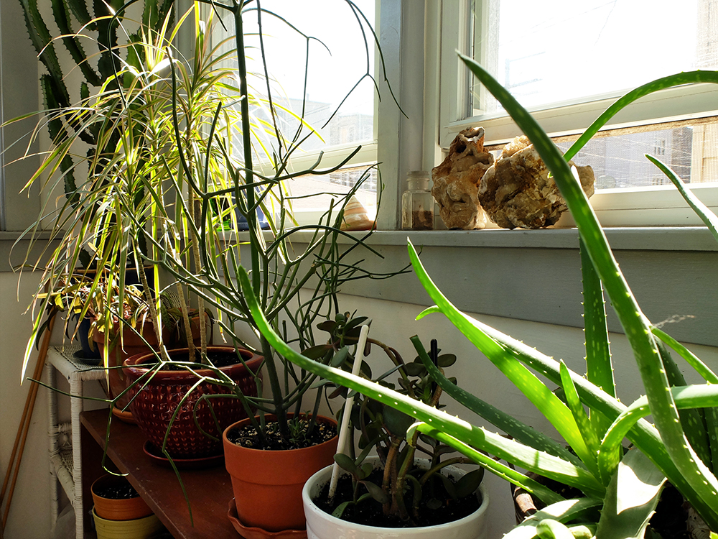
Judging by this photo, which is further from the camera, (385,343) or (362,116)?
(362,116)

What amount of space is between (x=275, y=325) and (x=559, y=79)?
538 millimetres

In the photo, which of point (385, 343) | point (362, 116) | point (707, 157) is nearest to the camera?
point (707, 157)

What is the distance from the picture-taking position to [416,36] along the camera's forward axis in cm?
88

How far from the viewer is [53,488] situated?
1562 millimetres

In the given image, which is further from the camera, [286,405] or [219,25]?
[219,25]

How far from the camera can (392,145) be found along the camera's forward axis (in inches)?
34.6

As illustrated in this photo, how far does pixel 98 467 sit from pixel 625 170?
1.45 meters

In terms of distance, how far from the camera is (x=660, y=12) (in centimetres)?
64

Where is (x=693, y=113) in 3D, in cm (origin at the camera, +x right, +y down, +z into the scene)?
(40, -18, 61)

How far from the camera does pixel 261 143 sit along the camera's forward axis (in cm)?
95

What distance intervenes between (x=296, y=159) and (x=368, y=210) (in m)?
0.35

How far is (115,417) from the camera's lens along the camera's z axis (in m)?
1.23

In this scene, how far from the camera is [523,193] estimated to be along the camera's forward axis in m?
0.65

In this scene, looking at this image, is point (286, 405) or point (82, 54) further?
point (82, 54)

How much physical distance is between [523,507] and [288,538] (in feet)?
1.25

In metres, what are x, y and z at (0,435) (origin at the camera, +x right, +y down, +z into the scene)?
(-1.09, 0.50, 1.57)

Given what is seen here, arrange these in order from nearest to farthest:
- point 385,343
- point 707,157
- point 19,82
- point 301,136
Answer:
point 707,157, point 385,343, point 301,136, point 19,82

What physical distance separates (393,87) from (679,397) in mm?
729

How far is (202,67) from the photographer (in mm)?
930

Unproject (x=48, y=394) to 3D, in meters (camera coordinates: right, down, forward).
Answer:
(-0.95, 0.38, 1.58)

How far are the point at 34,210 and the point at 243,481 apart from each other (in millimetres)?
1396

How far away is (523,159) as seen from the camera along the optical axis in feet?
2.10
